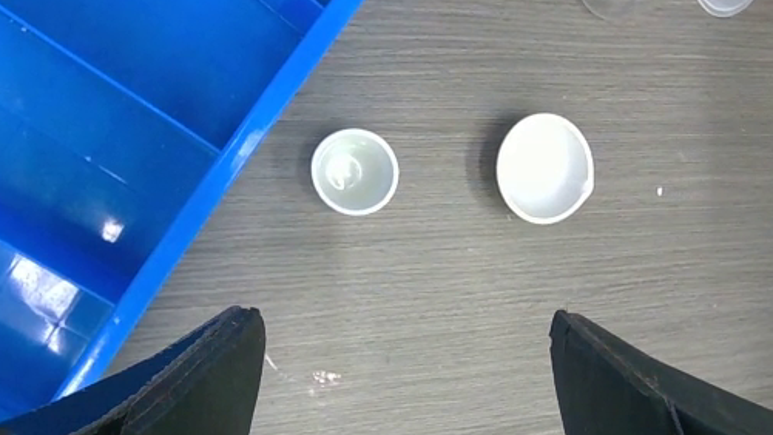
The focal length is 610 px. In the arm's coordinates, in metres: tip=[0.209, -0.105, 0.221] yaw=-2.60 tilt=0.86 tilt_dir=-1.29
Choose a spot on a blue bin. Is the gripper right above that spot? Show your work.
Blue bin: pixel (128, 22)
Spot straight below the gripper: (305, 257)
Offset right in the picture ≈ -0.089 m
Offset up in the picture ≈ 0.124 m
Picture right, in the arm's axes = (cos(yaw), sin(yaw)) = (cos(-2.60), sin(-2.60)) = (-0.857, -0.516)
Picture up, in the arm's axes = (-sin(yaw), cos(yaw)) = (0.516, -0.857)
Move = offset right × picture right + offset up × picture up = -0.089 × (-0.857, -0.516) + 0.124 × (0.516, -0.857) = (0.140, -0.060) m
New position = tip + move = (0.209, -0.105) + (0.140, -0.060) = (0.349, -0.165) m
Distance to move = √(0.140² + (-0.060)²) = 0.152 m
Lined up (within 0.02 m)? 0.152 ≥ 0.02, so no
